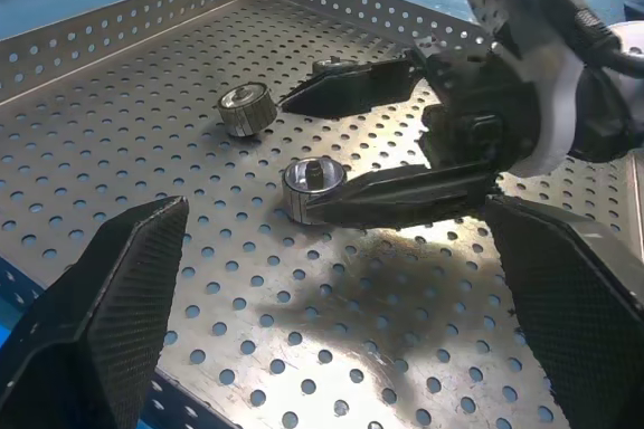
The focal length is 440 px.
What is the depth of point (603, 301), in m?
0.065
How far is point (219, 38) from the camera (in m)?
0.409
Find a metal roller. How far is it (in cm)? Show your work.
Pixel: (247, 107)
Endpoints: (223, 119), (270, 100)
Span in the image = sqrt((270 - 223)**2 + (119 - 100)**2) = 51 px
True span ~ 3.4 cm
Distance from the camera = focal length * true span / span in the image = 440 * 3.4 / 51 = 29.3 cm
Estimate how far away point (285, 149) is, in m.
0.294
